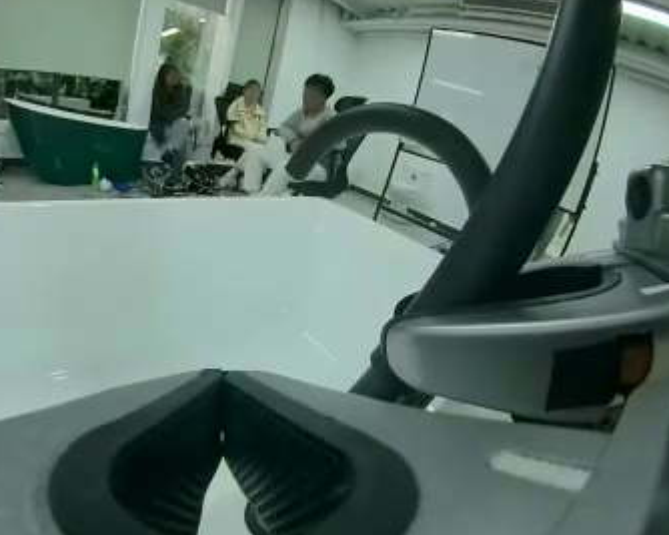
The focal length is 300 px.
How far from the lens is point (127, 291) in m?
0.64

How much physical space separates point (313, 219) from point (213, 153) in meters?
2.46

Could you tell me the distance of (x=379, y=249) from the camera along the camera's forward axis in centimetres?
103.4

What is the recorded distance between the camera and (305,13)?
319.5 cm

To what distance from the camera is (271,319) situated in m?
1.07

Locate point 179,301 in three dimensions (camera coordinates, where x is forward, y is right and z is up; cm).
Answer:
(76.9, -42.3, -10.6)

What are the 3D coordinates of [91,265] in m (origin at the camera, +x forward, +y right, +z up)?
(0.540, -0.545, -0.010)

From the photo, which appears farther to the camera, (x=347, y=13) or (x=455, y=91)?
(x=347, y=13)

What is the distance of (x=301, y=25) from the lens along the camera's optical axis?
3.24 metres

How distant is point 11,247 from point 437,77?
2322 mm

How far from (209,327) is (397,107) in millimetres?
851

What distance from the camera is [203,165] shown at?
2.51 m

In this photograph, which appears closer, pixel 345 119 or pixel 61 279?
pixel 345 119

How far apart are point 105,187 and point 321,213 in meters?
1.79

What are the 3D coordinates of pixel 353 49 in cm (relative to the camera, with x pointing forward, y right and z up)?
(415.0, 51.8, 330.5)

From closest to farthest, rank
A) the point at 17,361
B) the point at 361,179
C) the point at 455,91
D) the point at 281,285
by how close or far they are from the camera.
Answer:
the point at 17,361, the point at 281,285, the point at 455,91, the point at 361,179

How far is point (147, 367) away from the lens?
2.299 ft

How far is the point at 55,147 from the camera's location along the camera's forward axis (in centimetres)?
138.2

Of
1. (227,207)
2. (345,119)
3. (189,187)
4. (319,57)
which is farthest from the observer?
(319,57)

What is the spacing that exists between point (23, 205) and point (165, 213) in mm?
342

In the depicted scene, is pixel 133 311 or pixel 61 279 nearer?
pixel 61 279

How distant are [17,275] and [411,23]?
4582 mm

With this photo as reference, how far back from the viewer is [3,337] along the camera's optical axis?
408mm
